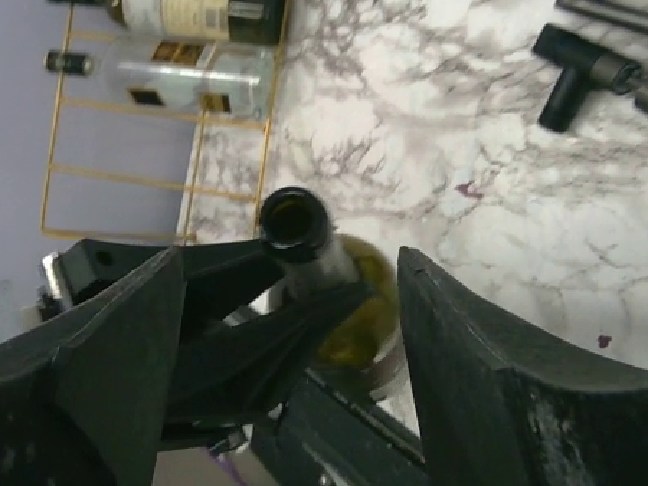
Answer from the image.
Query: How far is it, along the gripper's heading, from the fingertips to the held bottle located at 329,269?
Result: About 4.3 centimetres along the axis.
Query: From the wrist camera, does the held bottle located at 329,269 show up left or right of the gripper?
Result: Right, as far as I can tell.
